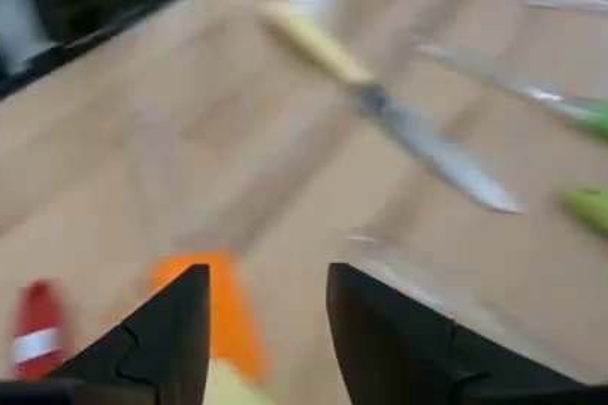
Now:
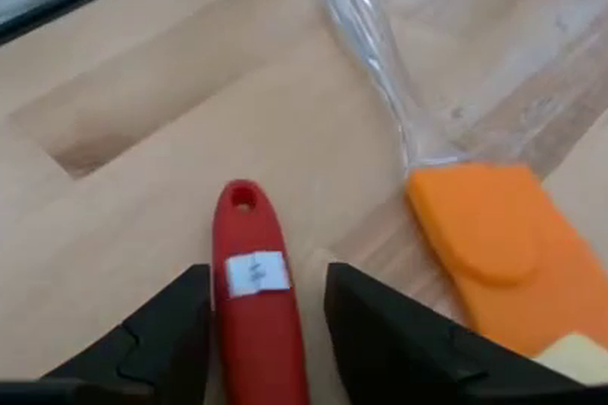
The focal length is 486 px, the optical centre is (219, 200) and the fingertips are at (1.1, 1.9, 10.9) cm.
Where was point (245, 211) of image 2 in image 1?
[38, 305]
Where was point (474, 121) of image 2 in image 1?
[211, 217]
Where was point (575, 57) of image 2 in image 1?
[280, 164]
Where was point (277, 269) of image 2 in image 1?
[51, 340]
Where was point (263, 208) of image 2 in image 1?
[50, 302]
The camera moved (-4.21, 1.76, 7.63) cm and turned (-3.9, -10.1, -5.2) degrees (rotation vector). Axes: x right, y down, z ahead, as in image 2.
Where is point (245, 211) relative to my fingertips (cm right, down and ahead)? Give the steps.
Match in image 1: (38, 305)
Lens distortion: small
Without the rotation = (38, 305) rotated by (3.9, 10.1, 5.2) degrees = (125, 255)
Shift in x = 125 - 245 = -120 px
Pixels from centre = 125 - 219 = -94 px
Depth = (focal length * move right - pixels from centre * move ahead) / shift = (486 * (-4.21) - (-94) * 7.63) / (-120) = (-2046.06 - (-717.22)) / (-120) = -1328.84 / (-120) = 11.1 cm
Right of the camera = (x - centre x) * depth / focal length = (245 - 219) * 11.1 / 486 = 0.6 cm
Down from the camera = (y - centre y) * depth / focal length = (211 - 200) * 11.1 / 486 = 0.3 cm
From the fingertips = (right, down, depth) - fingertips = (0.6, 0.3, 11.1) - (1.1, 1.9, 10.9) = (-0.5, -1.6, 0.2) cm
Would the fingertips close on that exact spot? maybe
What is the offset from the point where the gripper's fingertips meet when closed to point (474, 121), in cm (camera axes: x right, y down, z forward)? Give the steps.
Match in image 1: (211, 217)
Lens distortion: small
Without the rotation = (211, 217) rotated by (3.9, 10.1, 5.2) degrees = (297, 187)
Shift in x = 297 - 474 = -177 px
Pixels from centre = 297 - 219 = 78 px
Depth = (focal length * move right - pixels from centre * move ahead) / shift = (486 * (-4.21) - 78 * 7.63) / (-177) = (-2046.06 - 595.14) / (-177) = -2641.2 / (-177) = 14.9 cm
Right of the camera = (x - centre x) * depth / focal length = (474 - 219) * 14.9 / 486 = 7.8 cm
Down from the camera = (y - centre y) * depth / focal length = (121 - 200) * 14.9 / 486 = -2.4 cm
From the fingertips = (right, down, depth) - fingertips = (7.8, -2.4, 14.9) - (1.1, 1.9, 10.9) = (6.7, -4.3, 4.0) cm
Would the fingertips close on that exact spot? no
